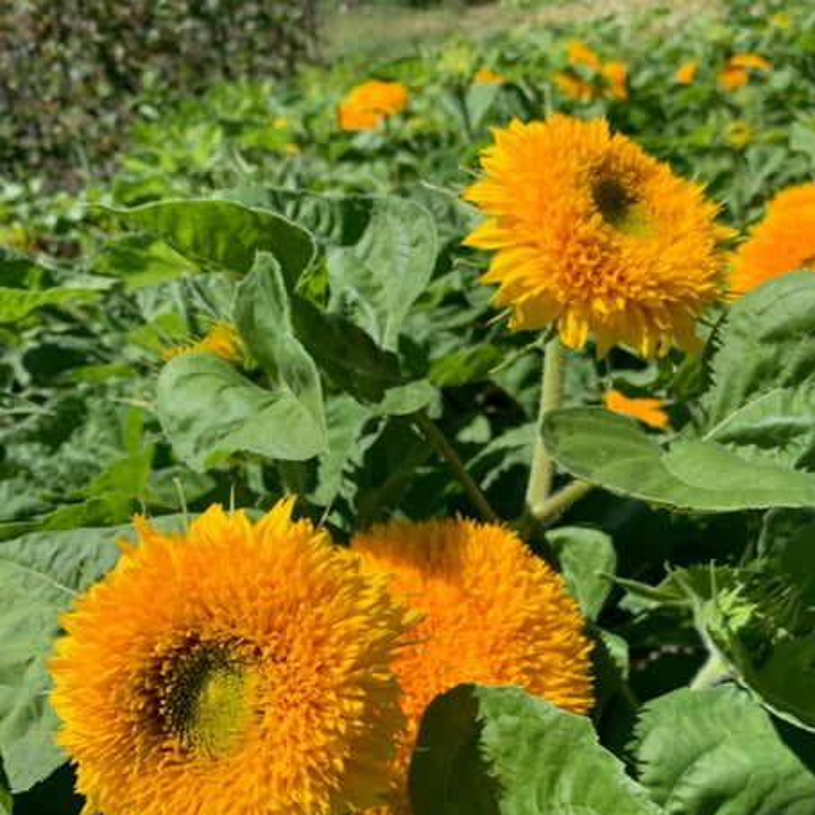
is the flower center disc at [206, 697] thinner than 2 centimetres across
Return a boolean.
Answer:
false
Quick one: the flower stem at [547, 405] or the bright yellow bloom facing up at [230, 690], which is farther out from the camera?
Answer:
flower stem
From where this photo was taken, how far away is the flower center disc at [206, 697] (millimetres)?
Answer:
578
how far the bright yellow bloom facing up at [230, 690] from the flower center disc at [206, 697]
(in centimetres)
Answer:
0.9
